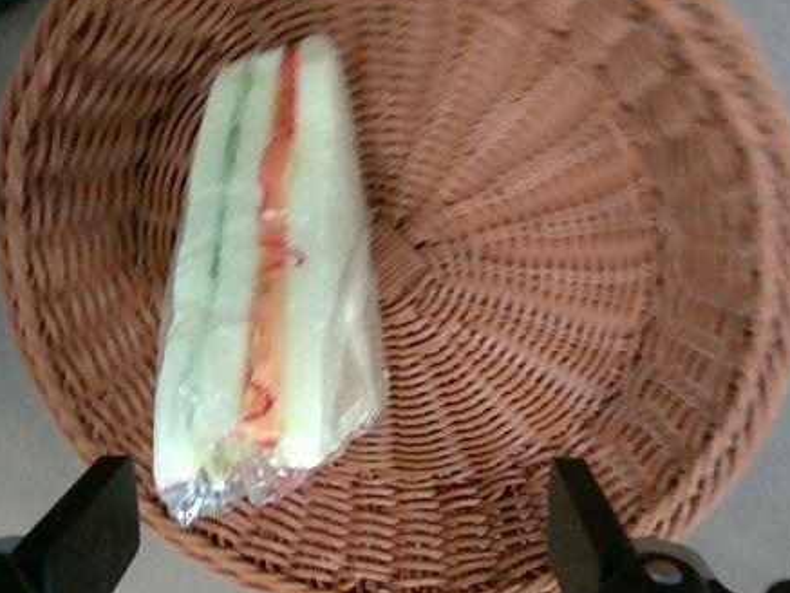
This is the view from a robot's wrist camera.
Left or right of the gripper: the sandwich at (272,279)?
left

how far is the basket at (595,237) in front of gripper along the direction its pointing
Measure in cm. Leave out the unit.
11.4

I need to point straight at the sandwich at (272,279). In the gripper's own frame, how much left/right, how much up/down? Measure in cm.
left 2.7, up 3.3

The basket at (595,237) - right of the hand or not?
yep

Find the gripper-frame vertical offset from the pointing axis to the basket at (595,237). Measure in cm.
up 3.7

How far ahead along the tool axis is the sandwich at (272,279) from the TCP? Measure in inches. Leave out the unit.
2.3

